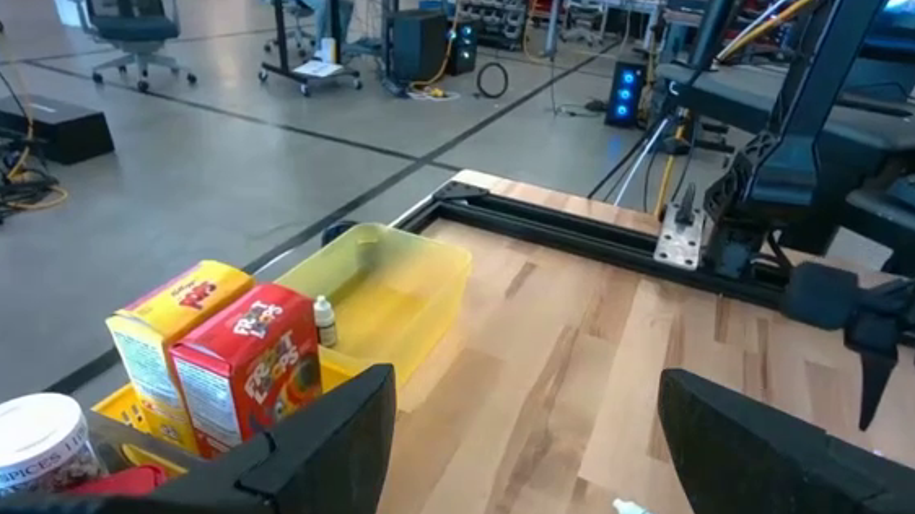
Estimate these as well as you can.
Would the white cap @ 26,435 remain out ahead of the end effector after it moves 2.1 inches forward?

yes

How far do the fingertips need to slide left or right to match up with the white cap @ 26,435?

Around 21.4 centimeters left.

